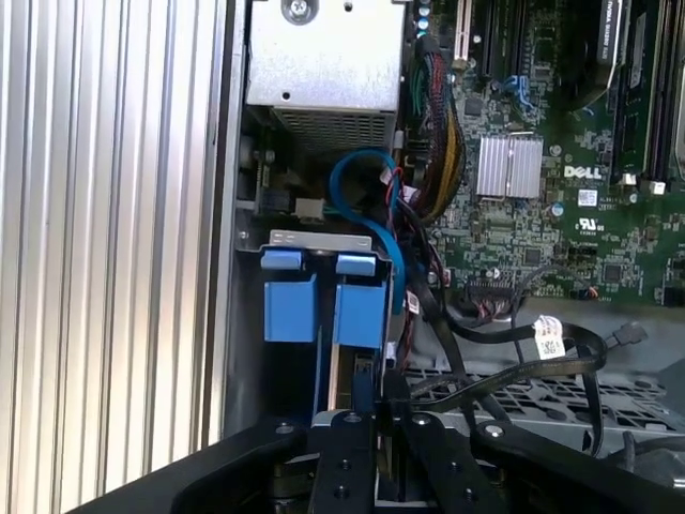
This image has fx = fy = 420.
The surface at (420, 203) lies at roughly 24.9 cm from the camera.
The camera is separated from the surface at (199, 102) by 34.3 cm.
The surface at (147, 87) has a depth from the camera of 34.5 cm.
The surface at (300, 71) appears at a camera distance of 17.0 cm.
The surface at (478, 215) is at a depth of 30.7 cm.
